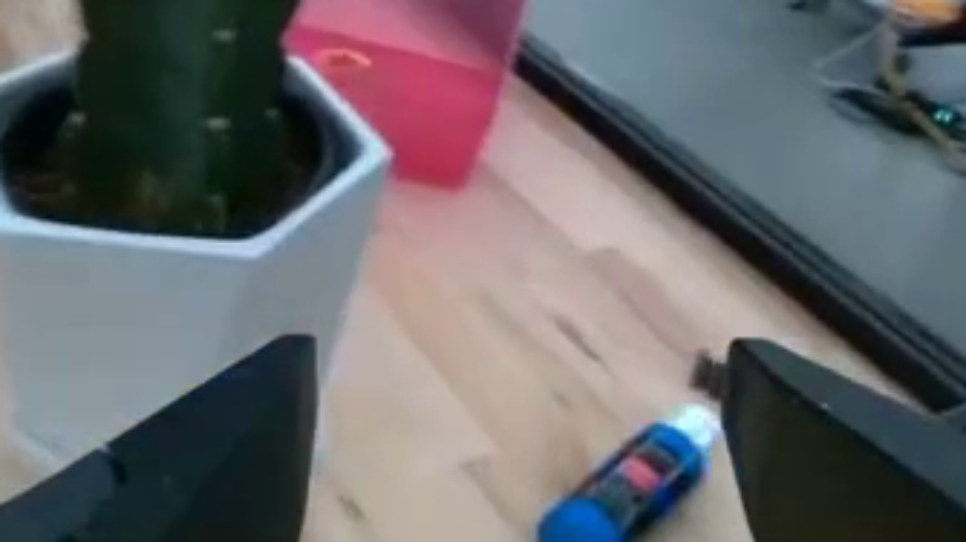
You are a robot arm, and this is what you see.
Query: After giving the photo a quarter turn to the left, is the gripper above or below the white cap @ (696, 422)?
Result: Below
Query: To slide the white cap @ (696, 422) to the nearest side edge of the photo, which way should it move, right or left?
Result: Right
Query: If a printer prints this photo starting from its bottom edge, which of the white cap @ (696, 422) or the blue paint bottle @ (592, 529) gets printed first?
Result: The blue paint bottle
Query: Were the blue paint bottle @ (592, 529) dragged directly away from the gripper, would it drift left or right in this view?
Result: Right
